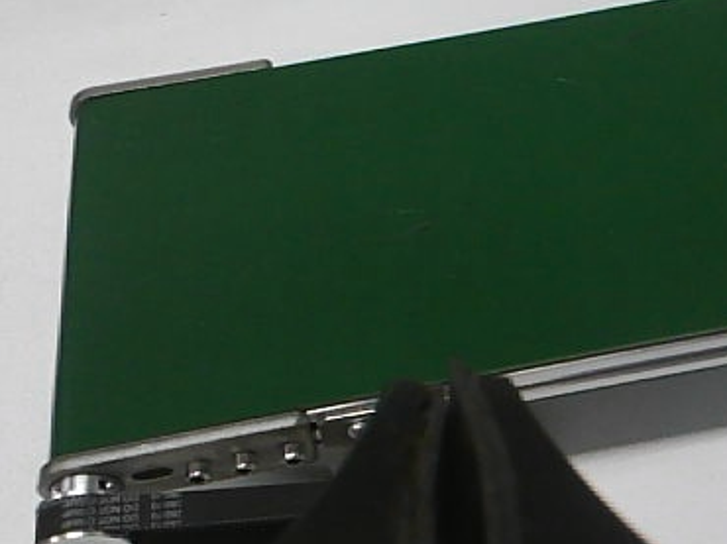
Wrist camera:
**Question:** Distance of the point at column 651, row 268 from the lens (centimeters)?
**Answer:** 31

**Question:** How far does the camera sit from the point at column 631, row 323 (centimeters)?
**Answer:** 30

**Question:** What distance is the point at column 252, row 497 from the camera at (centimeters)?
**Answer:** 30

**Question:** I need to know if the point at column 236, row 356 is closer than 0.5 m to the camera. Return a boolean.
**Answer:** true

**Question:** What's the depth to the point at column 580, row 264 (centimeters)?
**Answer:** 31

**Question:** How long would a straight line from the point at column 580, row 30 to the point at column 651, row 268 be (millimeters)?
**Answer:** 114

